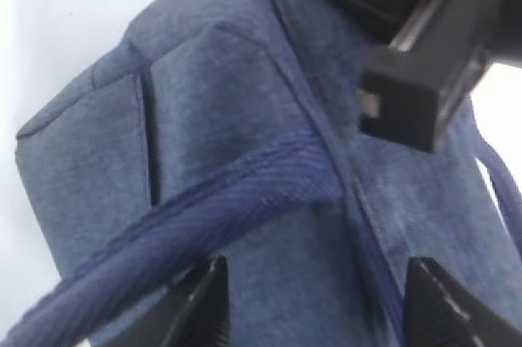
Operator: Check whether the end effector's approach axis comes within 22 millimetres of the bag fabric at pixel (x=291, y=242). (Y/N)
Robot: Y
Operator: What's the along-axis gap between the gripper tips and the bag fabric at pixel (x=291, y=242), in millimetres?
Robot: 11 millimetres
